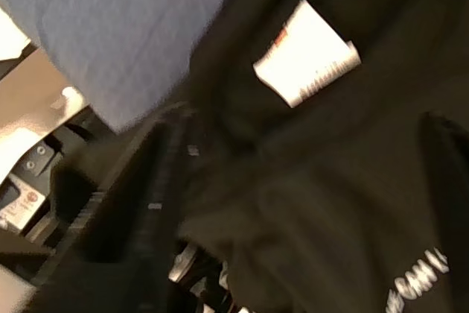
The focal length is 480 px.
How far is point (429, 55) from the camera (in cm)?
17.0
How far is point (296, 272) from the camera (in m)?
0.204
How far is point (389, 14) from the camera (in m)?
0.167
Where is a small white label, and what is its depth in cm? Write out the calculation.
Position in the image: (310, 57)
Edge pixels: (275, 91), (333, 30)
Apparent span = √((333 − 275)² + (91 − 30)²) = 84 px
True span ≈ 3.0 cm
Depth = focal length × true span / apparent span = 480 × 3.0 / 84 = 17.1 cm
